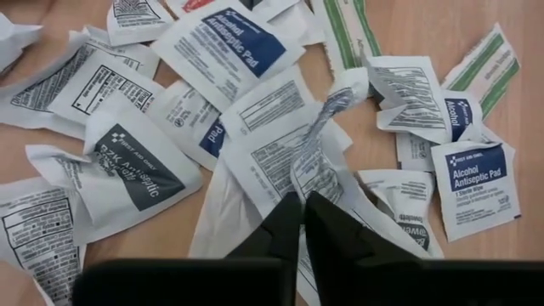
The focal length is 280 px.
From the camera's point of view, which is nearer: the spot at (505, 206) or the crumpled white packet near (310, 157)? crumpled white packet near (310, 157)
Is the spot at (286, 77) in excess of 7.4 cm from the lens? Yes
